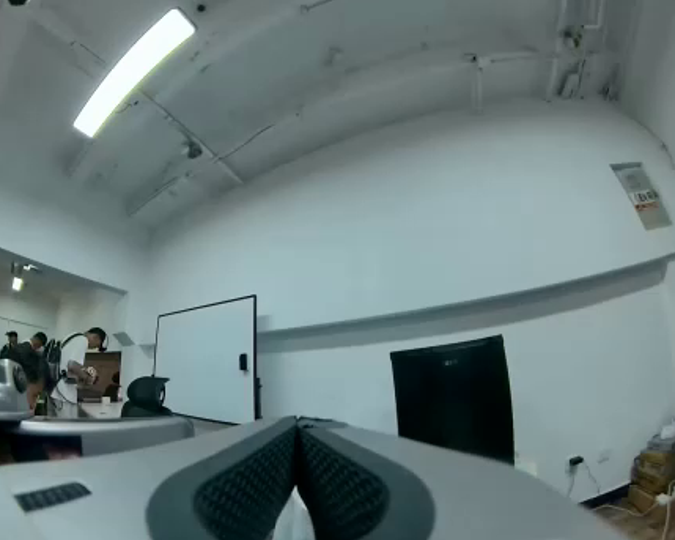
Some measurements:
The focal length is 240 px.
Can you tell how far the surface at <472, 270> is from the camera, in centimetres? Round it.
134
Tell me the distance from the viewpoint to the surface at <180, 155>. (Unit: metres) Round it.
2.03
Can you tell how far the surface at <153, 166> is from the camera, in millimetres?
2053
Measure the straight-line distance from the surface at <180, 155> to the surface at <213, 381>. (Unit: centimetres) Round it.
224
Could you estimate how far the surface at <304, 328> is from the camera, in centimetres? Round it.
157
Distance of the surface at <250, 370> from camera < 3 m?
Yes.
